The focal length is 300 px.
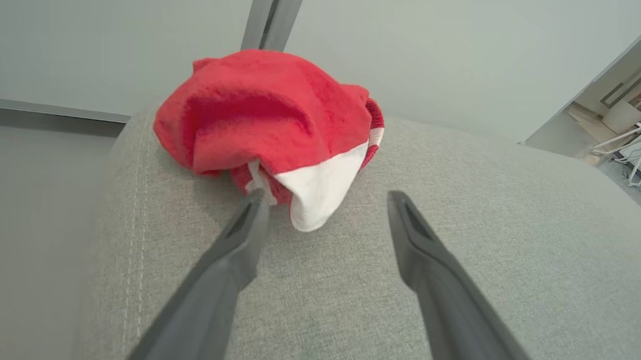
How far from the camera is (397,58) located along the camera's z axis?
25.87 inches

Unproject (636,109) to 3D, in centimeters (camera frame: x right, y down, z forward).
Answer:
(387.0, -86.5, 349.9)

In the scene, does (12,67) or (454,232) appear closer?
(454,232)

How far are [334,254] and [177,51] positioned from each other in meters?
0.490

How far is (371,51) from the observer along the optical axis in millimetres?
625

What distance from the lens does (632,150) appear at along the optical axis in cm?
278.0

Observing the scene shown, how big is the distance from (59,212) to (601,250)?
2.682ft

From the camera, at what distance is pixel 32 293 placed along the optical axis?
39.4 centimetres

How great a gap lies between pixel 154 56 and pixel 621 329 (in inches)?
28.85

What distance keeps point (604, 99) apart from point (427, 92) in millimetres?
4704

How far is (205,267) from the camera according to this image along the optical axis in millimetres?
74

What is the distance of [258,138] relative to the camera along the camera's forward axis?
0.490 ft

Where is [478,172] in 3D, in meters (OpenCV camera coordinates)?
(0.209, -0.009, 0.395)

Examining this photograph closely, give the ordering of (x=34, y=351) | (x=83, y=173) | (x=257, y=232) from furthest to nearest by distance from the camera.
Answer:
(x=83, y=173) → (x=34, y=351) → (x=257, y=232)

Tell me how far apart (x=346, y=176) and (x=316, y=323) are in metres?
0.088

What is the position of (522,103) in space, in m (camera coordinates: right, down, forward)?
(0.622, -0.236, 0.907)

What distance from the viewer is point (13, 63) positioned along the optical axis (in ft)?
1.470

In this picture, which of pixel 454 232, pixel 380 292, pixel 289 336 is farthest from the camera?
pixel 454 232

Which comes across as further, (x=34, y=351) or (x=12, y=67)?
(x=12, y=67)

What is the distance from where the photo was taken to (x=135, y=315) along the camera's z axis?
0.166m

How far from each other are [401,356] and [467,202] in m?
0.201

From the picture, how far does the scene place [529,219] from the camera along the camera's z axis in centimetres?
36.0
